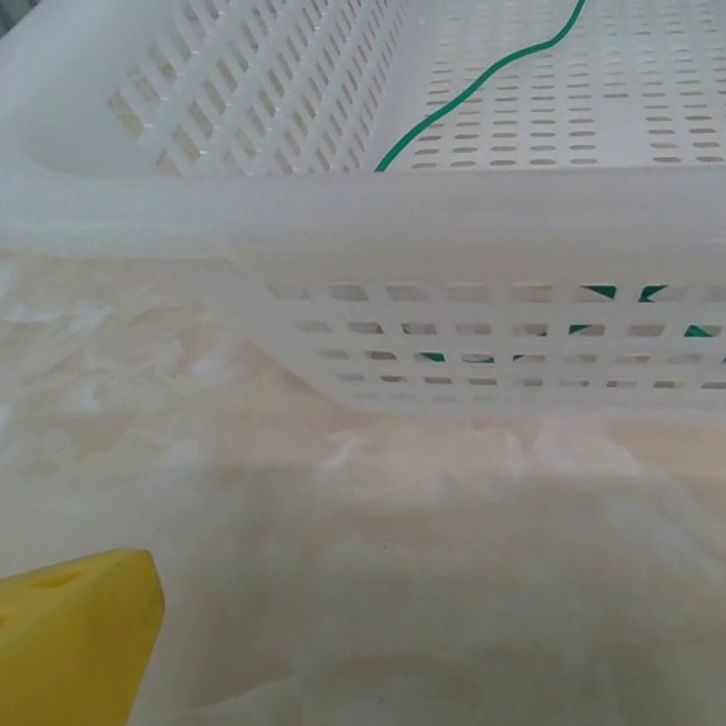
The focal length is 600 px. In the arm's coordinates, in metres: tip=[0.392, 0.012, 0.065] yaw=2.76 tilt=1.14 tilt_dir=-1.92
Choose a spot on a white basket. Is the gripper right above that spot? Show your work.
White basket: at (486, 276)
Where the gripper would land: (466, 665)
Gap right in the image ≈ 0.007 m
Gap up in the image ≈ 0.021 m
Image right, in the arm's axes = (cos(yaw), sin(yaw)) = (cos(2.76), sin(2.76)) = (-0.928, 0.372)
Image up, in the arm's axes = (-sin(yaw), cos(yaw)) = (-0.372, -0.928)
Move = gap right * image right + gap up * image up = 0.007 * (-0.928, 0.372) + 0.021 * (-0.372, -0.928) = (-0.014, -0.017) m
Target = tip + move = (0.392, 0.012) + (-0.014, -0.017) = (0.378, -0.005) m
Length of the move = sqrt((-0.014)^2 + (-0.017)^2) = 0.022 m
Lined up (within 0.02 m)? 0.022 >= 0.02, so no
